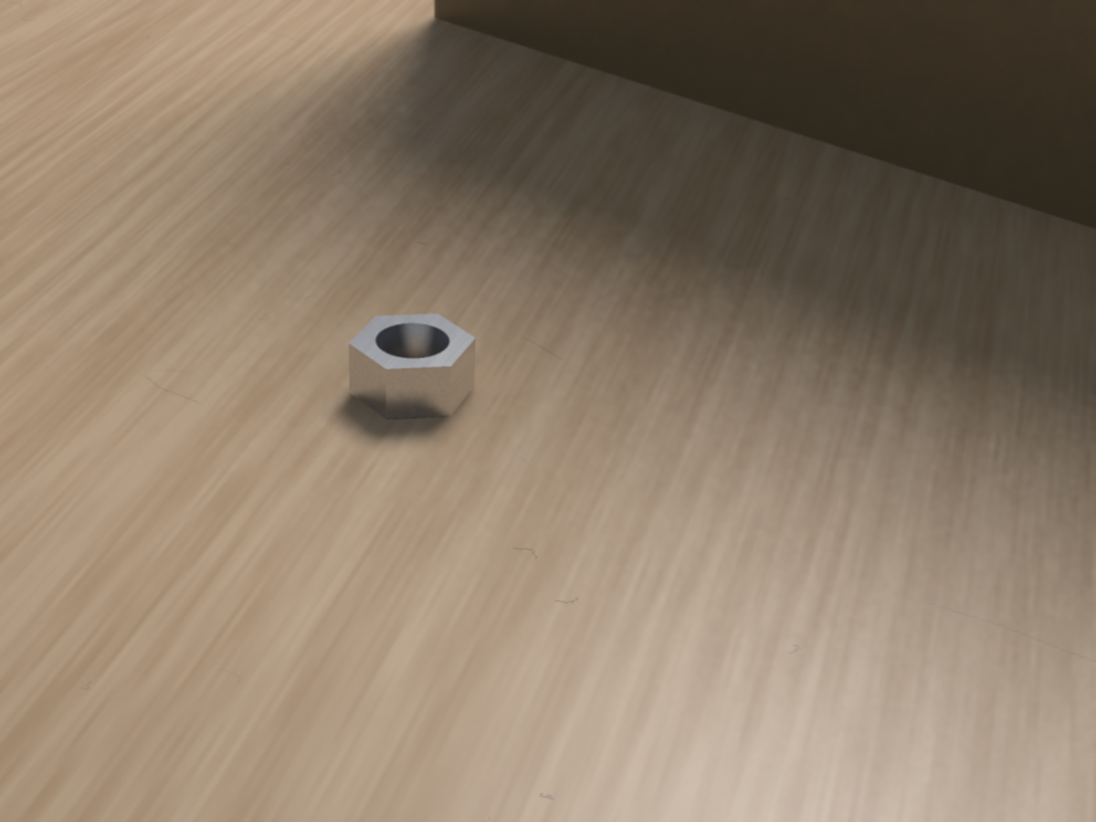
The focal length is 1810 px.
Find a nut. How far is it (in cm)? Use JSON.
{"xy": [412, 365], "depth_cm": 30.8}
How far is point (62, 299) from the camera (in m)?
0.345
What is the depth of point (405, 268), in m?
0.363
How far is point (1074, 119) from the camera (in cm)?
38.9
